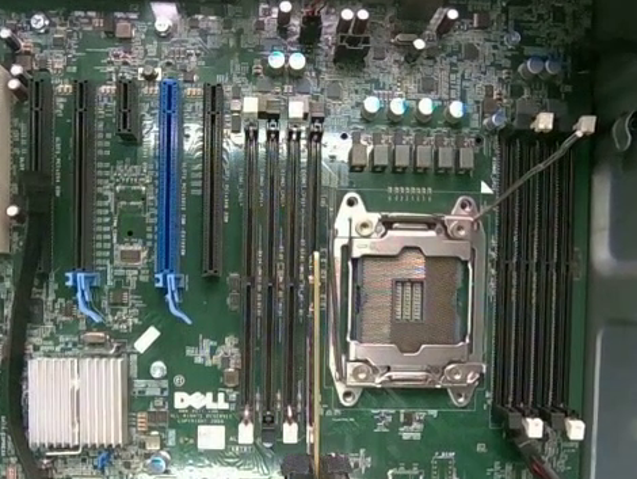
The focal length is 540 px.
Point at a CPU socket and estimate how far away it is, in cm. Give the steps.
Position in the image: (409, 270)
Opposite edges: (407, 213), (407, 387)
Size in pixels = 387 - 213 = 174 px
True size ≈ 8.4 cm
Depth = focal length × true size / size in pixels = 540 × 8.4 / 174 = 26.1 cm
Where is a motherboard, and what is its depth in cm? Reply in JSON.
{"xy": [277, 277], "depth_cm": 26.0}
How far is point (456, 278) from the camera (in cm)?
26.2
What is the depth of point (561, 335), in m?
0.262
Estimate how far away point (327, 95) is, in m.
0.259
